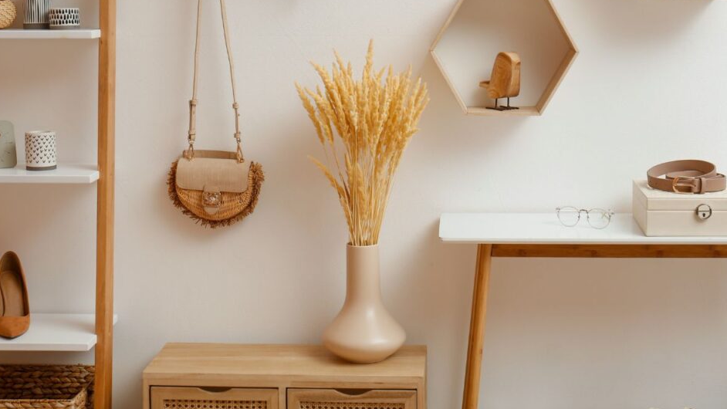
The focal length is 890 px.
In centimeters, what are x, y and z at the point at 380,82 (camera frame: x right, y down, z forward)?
(5, -36, 262)

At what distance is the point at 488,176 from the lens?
2.71 metres

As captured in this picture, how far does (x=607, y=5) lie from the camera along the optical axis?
2604 mm

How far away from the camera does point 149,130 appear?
2.76 m

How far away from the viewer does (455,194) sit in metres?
2.72

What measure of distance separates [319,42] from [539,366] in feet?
3.96

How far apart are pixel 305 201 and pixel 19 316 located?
2.95 feet

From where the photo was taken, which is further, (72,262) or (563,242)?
(72,262)

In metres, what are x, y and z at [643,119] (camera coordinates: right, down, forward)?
(0.84, -0.26, 2.66)

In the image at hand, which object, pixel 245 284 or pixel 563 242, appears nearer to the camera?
pixel 563 242

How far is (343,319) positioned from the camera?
2.59m

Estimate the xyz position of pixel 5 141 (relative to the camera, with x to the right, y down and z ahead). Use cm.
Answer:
(-105, -19, 264)

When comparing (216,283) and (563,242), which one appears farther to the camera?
(216,283)

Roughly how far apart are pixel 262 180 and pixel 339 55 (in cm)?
44

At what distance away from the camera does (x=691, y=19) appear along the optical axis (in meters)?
2.60

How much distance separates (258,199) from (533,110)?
2.87 ft

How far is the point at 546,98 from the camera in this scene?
2568mm

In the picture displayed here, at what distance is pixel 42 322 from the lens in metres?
2.74

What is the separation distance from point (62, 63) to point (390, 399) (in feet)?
4.62

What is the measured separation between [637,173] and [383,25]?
886mm

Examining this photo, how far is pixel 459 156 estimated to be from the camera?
270 cm
